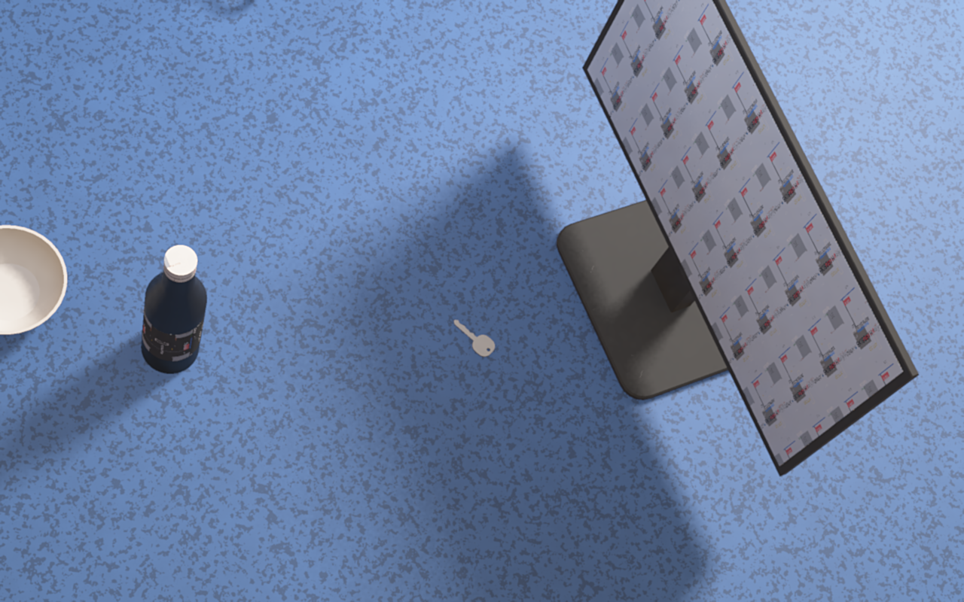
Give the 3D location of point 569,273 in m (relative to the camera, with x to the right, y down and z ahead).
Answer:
(0.098, -0.031, 1.886)

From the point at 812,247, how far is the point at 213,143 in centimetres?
68.7

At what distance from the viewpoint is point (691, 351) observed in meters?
1.877

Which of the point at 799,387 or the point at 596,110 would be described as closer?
the point at 799,387

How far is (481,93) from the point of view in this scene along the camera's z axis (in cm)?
195.7

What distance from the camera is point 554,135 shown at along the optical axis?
6.419 feet

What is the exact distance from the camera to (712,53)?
161.3 cm

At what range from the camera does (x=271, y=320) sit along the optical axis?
1.797 metres

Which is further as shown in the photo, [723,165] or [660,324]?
[660,324]

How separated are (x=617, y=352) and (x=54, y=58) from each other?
701mm

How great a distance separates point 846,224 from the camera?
1.995m

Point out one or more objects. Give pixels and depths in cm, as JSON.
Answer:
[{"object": "monitor", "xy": [724, 238], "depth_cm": 170.1}]

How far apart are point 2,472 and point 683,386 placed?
28.76 inches

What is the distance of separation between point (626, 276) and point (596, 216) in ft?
0.260

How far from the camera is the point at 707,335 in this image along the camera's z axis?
1.889 metres

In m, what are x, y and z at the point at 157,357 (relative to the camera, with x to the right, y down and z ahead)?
(-0.330, 0.058, 1.713)

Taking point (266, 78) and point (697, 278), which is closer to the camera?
point (697, 278)

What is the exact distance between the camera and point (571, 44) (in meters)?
2.009
